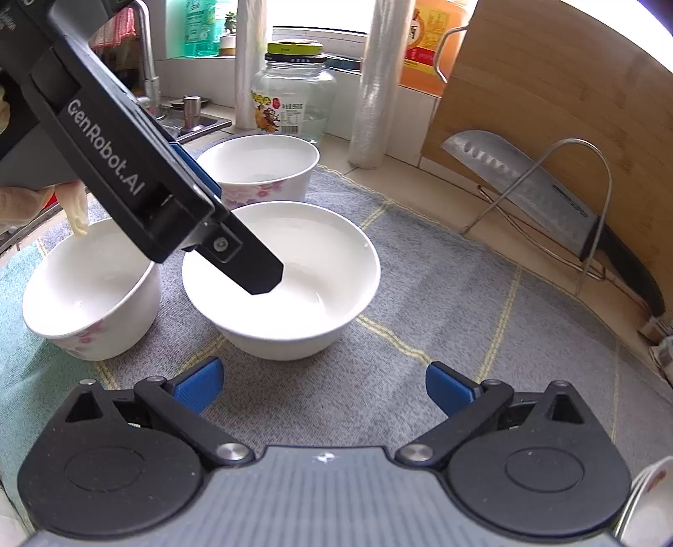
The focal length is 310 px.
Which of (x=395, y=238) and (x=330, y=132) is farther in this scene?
(x=330, y=132)

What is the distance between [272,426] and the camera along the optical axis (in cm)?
16.3

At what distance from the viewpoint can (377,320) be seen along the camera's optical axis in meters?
0.221

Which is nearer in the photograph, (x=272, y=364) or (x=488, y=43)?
(x=272, y=364)

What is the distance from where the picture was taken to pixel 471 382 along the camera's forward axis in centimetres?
9.7

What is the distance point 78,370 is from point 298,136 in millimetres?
369

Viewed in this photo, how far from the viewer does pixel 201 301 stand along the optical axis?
157 millimetres

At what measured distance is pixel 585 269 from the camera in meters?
0.229

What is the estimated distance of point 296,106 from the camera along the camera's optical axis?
1.139ft

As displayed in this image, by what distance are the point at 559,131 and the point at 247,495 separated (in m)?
0.348

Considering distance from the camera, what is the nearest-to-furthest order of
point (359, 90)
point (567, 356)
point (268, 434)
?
point (268, 434), point (567, 356), point (359, 90)

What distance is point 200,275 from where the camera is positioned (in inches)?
6.77

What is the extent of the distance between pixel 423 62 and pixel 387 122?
10.6cm

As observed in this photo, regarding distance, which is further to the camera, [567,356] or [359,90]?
[359,90]

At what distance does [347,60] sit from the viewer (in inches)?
14.77

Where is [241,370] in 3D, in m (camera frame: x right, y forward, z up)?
(-0.052, 0.185, -0.051)

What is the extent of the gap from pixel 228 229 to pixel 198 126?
0.472 meters

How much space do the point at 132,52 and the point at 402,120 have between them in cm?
79.9

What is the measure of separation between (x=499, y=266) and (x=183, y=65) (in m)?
0.758

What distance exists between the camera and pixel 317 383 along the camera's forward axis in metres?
0.184

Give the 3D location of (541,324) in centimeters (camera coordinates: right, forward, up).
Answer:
(19.5, 23.2, -3.2)

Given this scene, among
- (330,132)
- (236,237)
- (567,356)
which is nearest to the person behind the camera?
(236,237)

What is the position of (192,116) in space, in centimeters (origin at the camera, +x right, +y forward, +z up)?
(-22.6, 43.7, 29.1)
